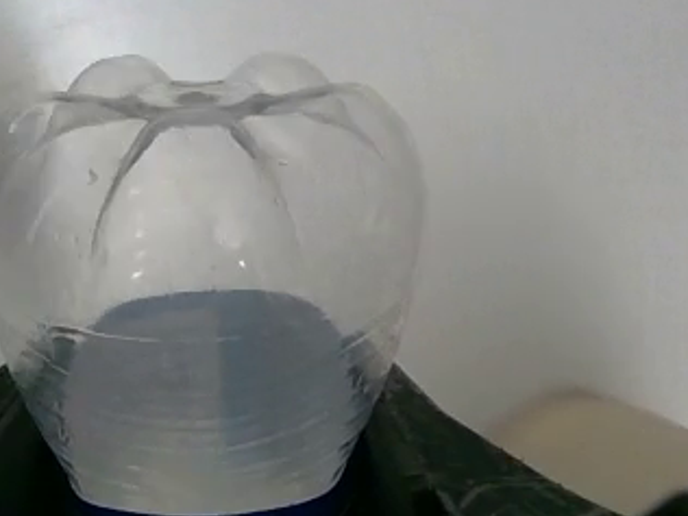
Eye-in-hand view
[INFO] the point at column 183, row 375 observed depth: 0.124 m
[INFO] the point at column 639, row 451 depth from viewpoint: 0.319 m
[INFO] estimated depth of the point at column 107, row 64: 0.233 m
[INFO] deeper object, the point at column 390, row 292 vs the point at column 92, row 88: The point at column 390, row 292
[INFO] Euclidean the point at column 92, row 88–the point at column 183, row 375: 0.132 m
